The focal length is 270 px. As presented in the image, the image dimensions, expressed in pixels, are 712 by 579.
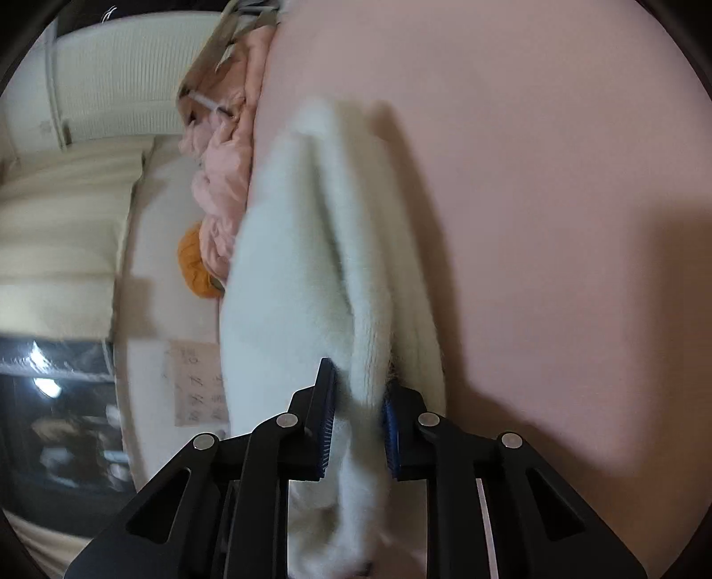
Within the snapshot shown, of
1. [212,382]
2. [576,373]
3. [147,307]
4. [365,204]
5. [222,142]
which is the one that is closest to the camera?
[576,373]

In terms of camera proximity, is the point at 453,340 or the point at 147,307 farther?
the point at 147,307

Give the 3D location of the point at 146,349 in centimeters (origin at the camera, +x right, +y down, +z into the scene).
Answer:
(-99.3, 24.2, 101.2)

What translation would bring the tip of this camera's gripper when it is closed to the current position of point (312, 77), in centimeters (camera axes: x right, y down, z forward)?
(-5.7, -32.9, 14.2)

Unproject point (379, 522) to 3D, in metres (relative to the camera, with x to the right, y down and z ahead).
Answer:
(0.012, 0.106, 0.098)

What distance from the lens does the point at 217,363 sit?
0.911 metres

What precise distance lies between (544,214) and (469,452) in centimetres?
7.8

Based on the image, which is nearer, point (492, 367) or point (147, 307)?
point (492, 367)

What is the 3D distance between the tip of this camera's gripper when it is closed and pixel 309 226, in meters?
0.076

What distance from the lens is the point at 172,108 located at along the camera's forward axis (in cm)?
106.4

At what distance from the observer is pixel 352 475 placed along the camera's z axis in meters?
0.098

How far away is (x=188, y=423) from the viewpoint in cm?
79.6

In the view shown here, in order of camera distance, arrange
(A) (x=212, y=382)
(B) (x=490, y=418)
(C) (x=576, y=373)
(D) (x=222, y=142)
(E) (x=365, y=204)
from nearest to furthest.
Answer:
1. (C) (x=576, y=373)
2. (B) (x=490, y=418)
3. (E) (x=365, y=204)
4. (D) (x=222, y=142)
5. (A) (x=212, y=382)

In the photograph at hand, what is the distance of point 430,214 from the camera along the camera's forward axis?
12.2 centimetres

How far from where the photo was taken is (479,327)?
99 mm

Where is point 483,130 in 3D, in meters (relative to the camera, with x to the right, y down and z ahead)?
(0.054, -0.071, 0.090)

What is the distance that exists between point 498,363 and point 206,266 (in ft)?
2.809

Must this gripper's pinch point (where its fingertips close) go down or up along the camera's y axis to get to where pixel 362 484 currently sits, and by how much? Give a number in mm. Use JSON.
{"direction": "down", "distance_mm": 41}

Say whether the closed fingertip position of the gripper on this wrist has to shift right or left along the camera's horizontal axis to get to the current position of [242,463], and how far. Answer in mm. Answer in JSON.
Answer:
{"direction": "left", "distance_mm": 32}

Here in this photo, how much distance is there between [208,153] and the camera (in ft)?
2.217

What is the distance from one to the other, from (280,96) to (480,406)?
594 millimetres

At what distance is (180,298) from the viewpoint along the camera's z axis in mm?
1167

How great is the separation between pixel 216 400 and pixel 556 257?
1.051 metres

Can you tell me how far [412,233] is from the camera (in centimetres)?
13.2

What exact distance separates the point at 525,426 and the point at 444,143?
0.125 meters

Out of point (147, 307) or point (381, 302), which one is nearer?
point (381, 302)

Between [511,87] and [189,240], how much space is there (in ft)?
3.622
